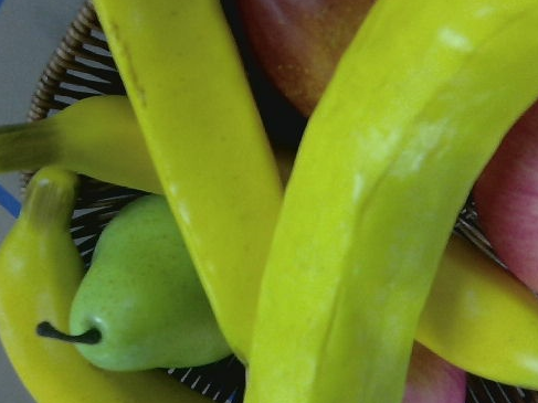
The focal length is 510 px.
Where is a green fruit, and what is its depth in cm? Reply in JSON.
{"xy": [141, 297], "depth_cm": 17.1}
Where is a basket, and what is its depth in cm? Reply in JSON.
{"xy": [80, 71], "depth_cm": 19.6}
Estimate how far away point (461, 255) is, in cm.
15.2
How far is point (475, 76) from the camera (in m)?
0.094
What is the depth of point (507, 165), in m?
0.140
